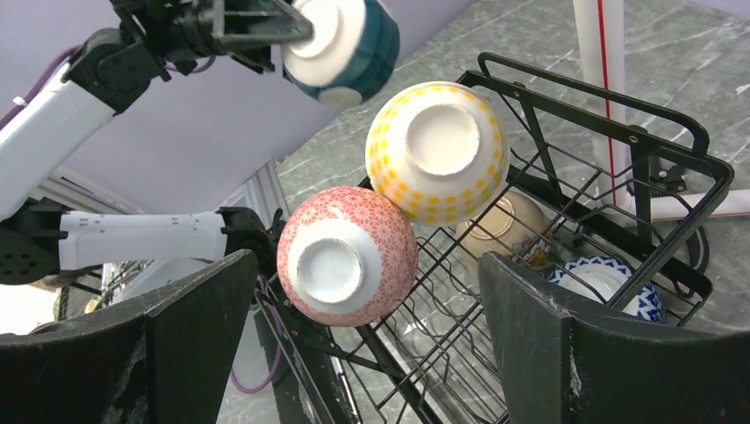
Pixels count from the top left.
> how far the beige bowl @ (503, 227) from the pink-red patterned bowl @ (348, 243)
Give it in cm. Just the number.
22.5
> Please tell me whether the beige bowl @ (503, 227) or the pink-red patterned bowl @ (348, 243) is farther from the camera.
beige bowl
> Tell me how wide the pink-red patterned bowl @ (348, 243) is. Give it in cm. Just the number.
10.6
